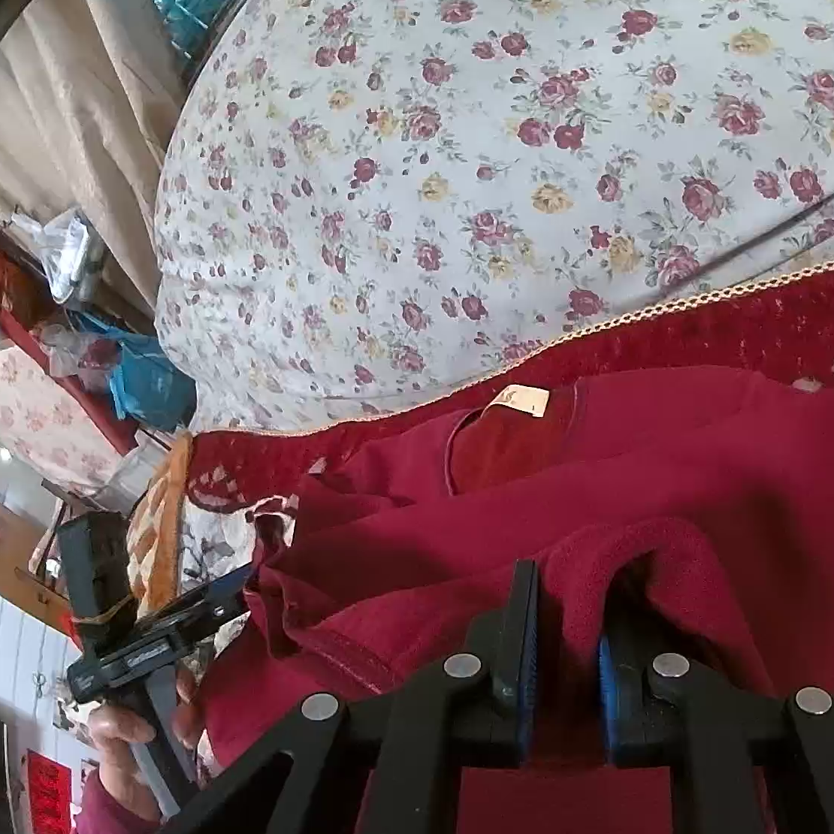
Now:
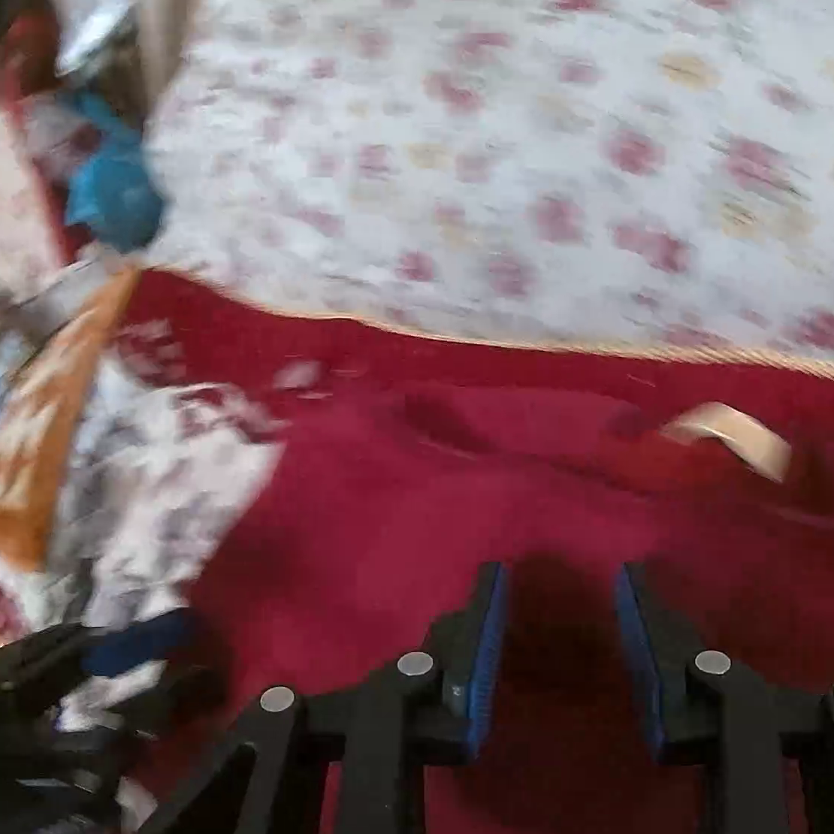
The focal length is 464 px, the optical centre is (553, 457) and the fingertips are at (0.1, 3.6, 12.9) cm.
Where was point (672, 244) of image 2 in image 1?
[476, 300]
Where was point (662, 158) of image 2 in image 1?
[442, 253]
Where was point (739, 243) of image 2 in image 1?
[507, 280]
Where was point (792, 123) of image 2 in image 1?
[497, 185]
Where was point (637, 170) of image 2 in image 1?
[436, 266]
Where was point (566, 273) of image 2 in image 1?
[432, 344]
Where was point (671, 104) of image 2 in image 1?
[433, 216]
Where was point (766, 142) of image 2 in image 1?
[489, 209]
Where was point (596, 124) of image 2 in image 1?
[405, 249]
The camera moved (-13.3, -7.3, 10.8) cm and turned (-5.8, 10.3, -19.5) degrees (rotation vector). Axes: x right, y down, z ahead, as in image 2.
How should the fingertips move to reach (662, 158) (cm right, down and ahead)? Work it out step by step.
Match in image 1: (442, 253)
Lens distortion: too large to triangulate
Depth by eye ≈ 19.6 cm
Right of the camera ≈ 5.5 cm
Down from the camera ≈ -15.3 cm
From the fingertips = (right, down, depth) - fingertips = (5.5, -15.3, 19.6) - (0.1, 3.6, 12.9) = (5.4, -18.9, 6.7) cm
Is that point where the fingertips would close? no
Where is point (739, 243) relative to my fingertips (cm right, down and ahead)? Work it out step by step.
Match in image 1: (507, 280)
Lens distortion: too large to triangulate
Depth by eye ≈ 20.2 cm
Right of the camera ≈ 9.4 cm
Down from the camera ≈ -10.7 cm
From the fingertips = (right, down, depth) - fingertips = (9.4, -10.7, 20.2) - (0.1, 3.6, 12.9) = (9.3, -14.3, 7.3) cm
Is that point where the fingertips would close? no
